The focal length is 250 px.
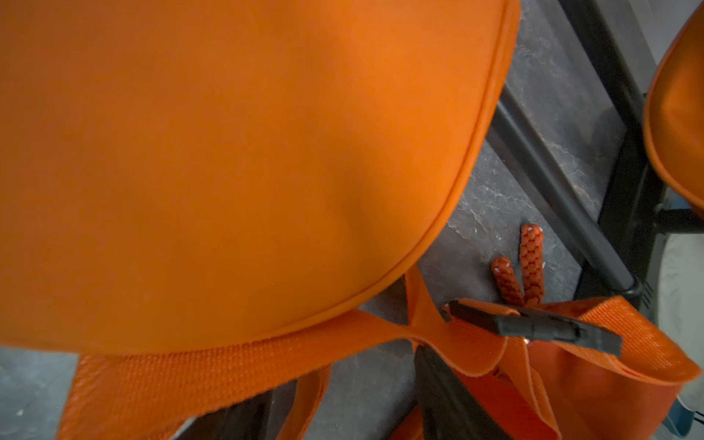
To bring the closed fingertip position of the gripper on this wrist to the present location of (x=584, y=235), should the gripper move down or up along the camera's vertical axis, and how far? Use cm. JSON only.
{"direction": "up", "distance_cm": 3.8}

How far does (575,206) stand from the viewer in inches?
7.48

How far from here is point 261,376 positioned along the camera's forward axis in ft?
0.222

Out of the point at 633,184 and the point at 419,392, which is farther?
the point at 633,184

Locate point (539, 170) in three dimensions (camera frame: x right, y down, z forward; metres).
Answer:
(0.143, -0.033, 0.179)

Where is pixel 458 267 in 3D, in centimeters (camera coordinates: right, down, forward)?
(8.5, 3.4, 18.2)

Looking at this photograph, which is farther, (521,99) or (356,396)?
(521,99)

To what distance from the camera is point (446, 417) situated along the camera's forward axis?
0.225 feet

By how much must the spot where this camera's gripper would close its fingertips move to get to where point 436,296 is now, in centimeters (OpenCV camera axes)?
(6.4, 0.0, 7.8)

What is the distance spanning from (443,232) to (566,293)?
0.537 ft

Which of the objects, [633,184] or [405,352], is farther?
[633,184]

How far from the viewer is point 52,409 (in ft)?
0.313

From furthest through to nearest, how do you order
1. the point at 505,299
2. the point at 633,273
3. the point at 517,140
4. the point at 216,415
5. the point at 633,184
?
the point at 633,184, the point at 633,273, the point at 505,299, the point at 517,140, the point at 216,415

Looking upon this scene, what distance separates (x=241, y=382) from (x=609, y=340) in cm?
15.4

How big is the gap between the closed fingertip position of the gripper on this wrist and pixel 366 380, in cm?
6.7

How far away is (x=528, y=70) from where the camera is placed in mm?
231

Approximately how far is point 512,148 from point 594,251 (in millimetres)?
117

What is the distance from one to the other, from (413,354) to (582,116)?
301mm

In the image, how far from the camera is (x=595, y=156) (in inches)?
10.62

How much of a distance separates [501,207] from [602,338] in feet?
0.367

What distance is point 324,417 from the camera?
0.137 m

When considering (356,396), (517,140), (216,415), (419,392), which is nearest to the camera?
(216,415)

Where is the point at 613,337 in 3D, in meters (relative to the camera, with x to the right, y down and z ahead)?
(0.122, 0.050, 0.111)

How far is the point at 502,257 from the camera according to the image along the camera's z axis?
0.187 m

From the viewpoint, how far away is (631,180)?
0.858 ft

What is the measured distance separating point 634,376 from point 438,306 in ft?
0.301

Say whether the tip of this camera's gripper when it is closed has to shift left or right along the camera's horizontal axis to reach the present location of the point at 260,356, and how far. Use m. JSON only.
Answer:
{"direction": "left", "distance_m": 0.025}
